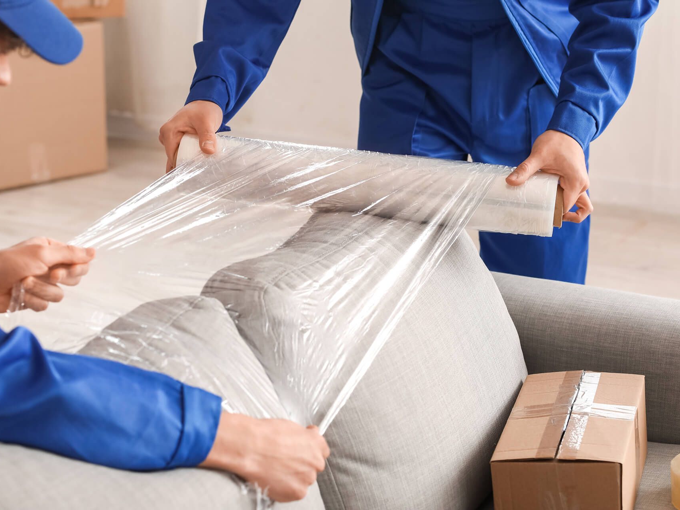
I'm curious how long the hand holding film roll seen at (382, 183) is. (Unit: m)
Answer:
0.51
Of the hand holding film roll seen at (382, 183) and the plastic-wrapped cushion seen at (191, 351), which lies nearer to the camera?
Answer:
plastic-wrapped cushion
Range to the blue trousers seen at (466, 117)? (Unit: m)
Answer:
1.81
